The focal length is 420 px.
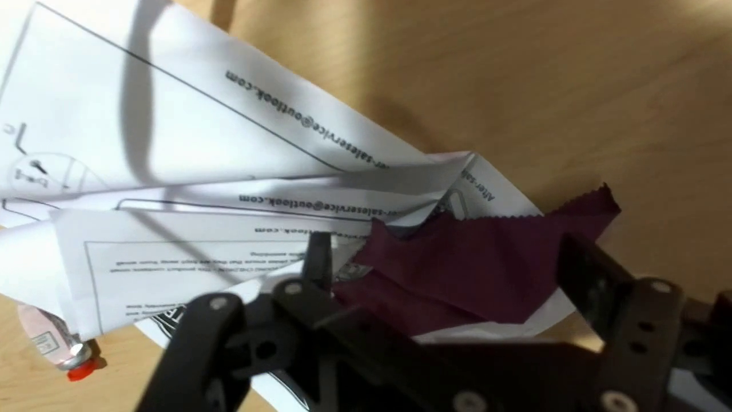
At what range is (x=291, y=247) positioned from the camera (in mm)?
225

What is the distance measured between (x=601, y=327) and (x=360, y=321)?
8.5 centimetres

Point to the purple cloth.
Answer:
(474, 274)

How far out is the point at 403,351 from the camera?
84 millimetres

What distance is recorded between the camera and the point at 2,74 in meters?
0.20

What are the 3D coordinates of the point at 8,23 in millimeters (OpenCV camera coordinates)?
(-163, -83, 190)

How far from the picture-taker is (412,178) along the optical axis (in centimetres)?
21.2

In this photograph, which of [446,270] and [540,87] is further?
[446,270]

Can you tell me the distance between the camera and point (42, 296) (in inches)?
9.86

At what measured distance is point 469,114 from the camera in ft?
0.66

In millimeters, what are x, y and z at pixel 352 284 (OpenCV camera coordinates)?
(-9, 42, 228)

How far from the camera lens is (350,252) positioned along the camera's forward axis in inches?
8.89

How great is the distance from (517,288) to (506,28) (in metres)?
0.13

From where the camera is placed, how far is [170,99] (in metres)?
0.20

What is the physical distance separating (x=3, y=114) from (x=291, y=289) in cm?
20.0

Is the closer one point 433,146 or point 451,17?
point 451,17

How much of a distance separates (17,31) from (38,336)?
0.590 ft

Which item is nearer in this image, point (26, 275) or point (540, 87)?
point (540, 87)
